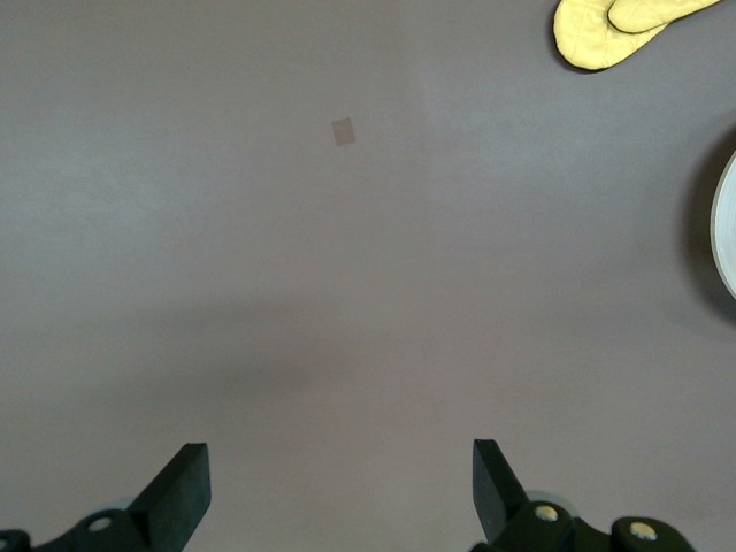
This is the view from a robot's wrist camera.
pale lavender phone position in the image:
not in frame
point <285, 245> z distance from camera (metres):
0.564
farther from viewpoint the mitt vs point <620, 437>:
point <620, 437>
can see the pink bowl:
no
